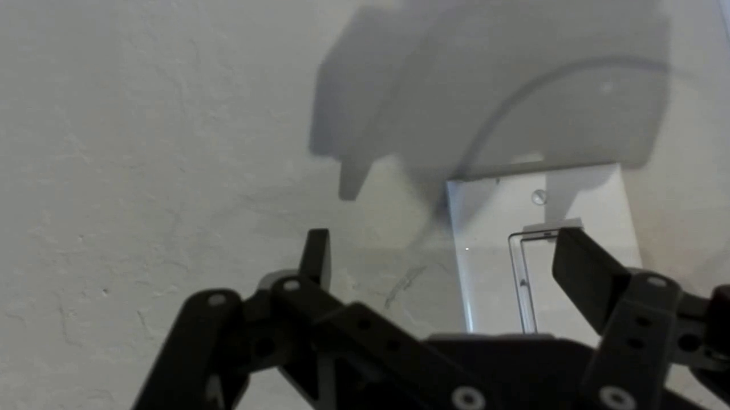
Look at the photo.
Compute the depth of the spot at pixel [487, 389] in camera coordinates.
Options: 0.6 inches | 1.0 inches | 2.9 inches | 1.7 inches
2.9 inches
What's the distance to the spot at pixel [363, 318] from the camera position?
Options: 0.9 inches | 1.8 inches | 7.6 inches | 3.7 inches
3.7 inches
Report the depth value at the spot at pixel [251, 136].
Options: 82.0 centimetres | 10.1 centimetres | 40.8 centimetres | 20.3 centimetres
20.3 centimetres
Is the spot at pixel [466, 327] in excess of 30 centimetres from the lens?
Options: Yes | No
No
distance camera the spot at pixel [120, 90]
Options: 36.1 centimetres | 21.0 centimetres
21.0 centimetres
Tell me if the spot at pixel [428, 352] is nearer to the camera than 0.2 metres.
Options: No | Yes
Yes
